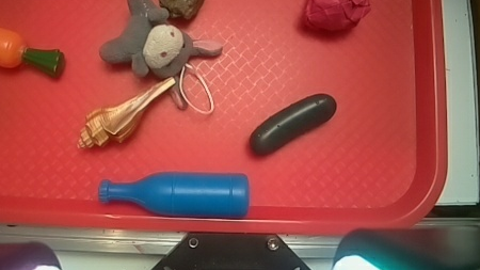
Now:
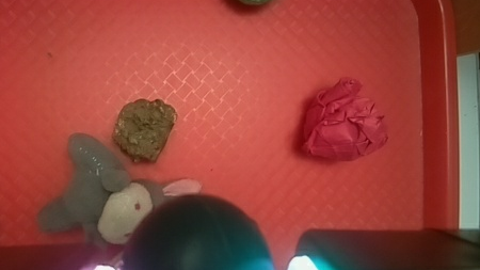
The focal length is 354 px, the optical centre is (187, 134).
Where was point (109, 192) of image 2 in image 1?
[153, 24]
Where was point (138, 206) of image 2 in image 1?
[172, 34]
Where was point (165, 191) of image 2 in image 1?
[194, 44]
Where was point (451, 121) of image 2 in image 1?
[436, 9]
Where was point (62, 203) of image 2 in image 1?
[118, 39]
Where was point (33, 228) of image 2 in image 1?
[95, 69]
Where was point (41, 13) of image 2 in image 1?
out of view
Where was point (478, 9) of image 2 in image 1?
out of view
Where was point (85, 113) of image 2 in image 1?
out of view
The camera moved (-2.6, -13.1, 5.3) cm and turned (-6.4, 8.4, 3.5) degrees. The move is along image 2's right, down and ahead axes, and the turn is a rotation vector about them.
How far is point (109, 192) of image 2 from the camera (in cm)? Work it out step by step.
Match in image 1: (153, 24)
Lens distortion: small
With the camera's turn undone = (153, 24) rotated by (6.4, -8.4, -3.5) degrees = (88, -21)
Disparity in y = -21 - 192 = -213 px
Pixels from centre = -21 - 134 = -155 px
Depth = (focal length × move down - pixels from centre × move ahead) / disparity = (354 × (-13.1) - (-155) × 5.3) / (-213) = (-4637.4 - (-821.5)) / (-213) = -3815.9 / (-213) = 17.9 cm
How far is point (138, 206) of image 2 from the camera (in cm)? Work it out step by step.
Match in image 1: (172, 34)
Lens distortion: small
With the camera's turn undone = (172, 34) rotated by (6.4, -8.4, -3.5) degrees = (110, -10)
Disparity in y = -10 - 206 = -216 px
Pixels from centre = -10 - 134 = -144 px
Depth = (focal length × move down - pixels from centre × move ahead) / disparity = (354 × (-13.1) - (-144) × 5.3) / (-216) = (-4637.4 - (-763.2)) / (-216) = -3874.2 / (-216) = 17.9 cm
